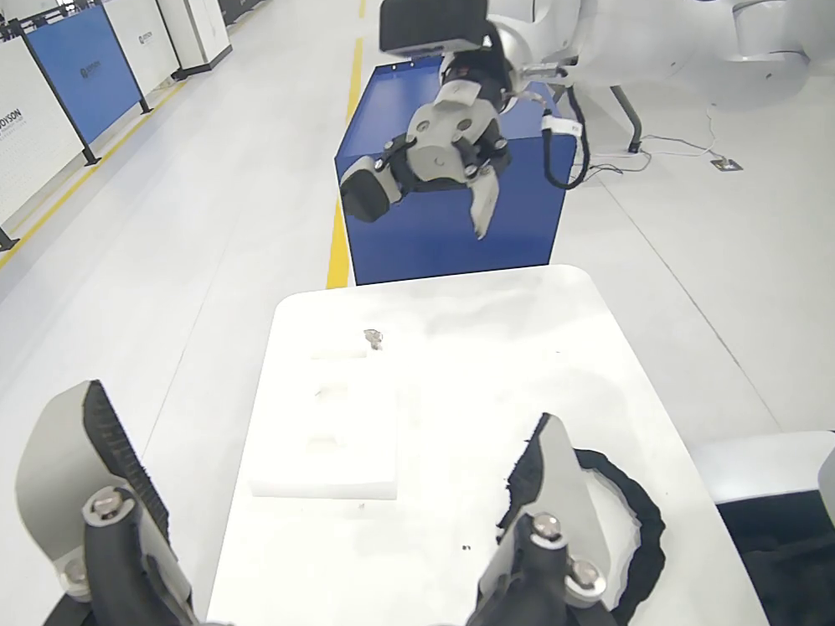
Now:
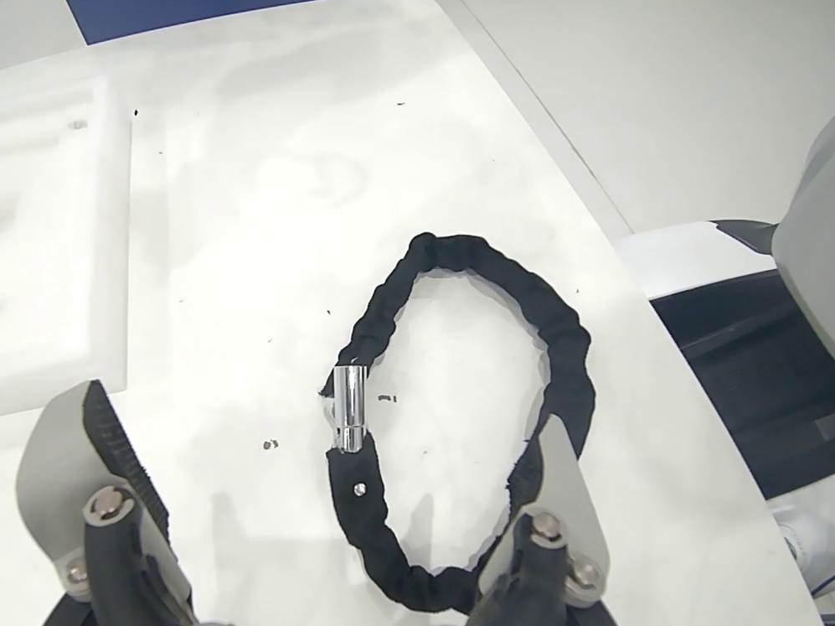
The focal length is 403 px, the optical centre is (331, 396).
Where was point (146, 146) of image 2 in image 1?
[400, 359]
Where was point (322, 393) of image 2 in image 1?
[499, 525]
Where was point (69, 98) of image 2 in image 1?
[365, 331]
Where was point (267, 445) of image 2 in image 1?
[464, 547]
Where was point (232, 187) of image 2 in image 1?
[450, 393]
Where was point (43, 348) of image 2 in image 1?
[360, 472]
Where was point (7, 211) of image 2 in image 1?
[334, 392]
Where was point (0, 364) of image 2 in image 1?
[337, 476]
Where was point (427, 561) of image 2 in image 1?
out of view
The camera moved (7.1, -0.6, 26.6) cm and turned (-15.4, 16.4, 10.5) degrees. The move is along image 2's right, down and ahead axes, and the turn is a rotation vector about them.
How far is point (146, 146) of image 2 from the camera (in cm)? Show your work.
Same point in image 1: (400, 359)
Lens distortion: too large to triangulate
Depth by eye ≈ 36.9 cm
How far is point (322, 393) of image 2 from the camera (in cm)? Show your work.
Same point in image 1: (499, 525)
Lens distortion: small
Corrected for the turn = (499, 525) rotated by (15.4, -16.4, -10.5) degrees = (380, 388)
Shift in x = 380 − 322 = 58 px
Pixels from centre = 380 − 331 = 49 px
Depth = (focal length × move right − pixels from centre × move ahead) ÷ shift = (403 × 7.1 − 49 × 26.6) ÷ 58 = (2861.3 − 1303.4) ÷ 58 = 1557.9 ÷ 58 = 26.9 cm
